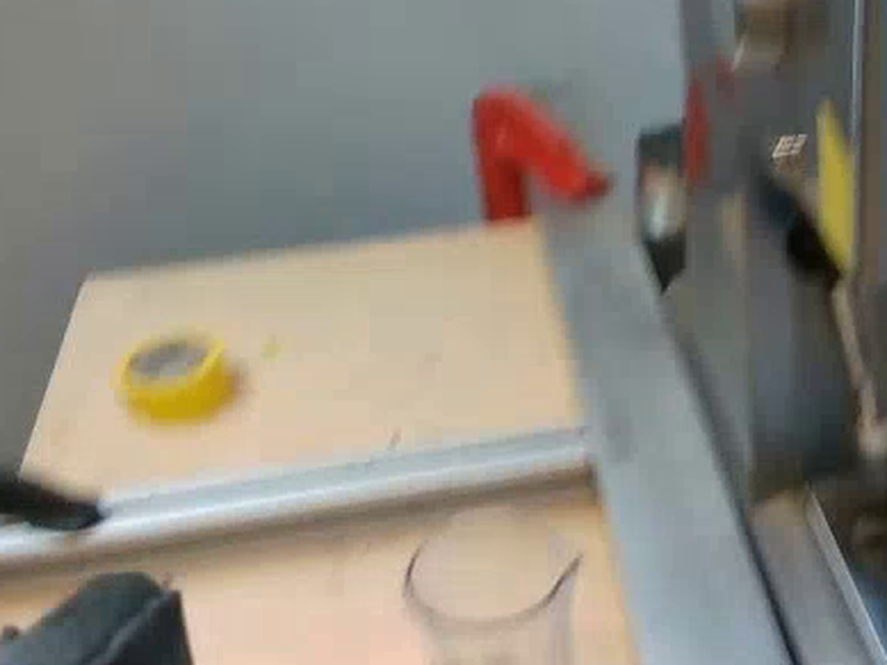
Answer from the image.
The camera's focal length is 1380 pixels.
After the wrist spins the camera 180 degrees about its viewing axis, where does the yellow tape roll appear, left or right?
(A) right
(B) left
A
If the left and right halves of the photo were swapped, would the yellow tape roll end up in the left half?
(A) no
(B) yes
A
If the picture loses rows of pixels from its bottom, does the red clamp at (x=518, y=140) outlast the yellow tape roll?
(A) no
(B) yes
B
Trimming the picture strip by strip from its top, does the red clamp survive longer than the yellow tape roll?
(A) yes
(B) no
B
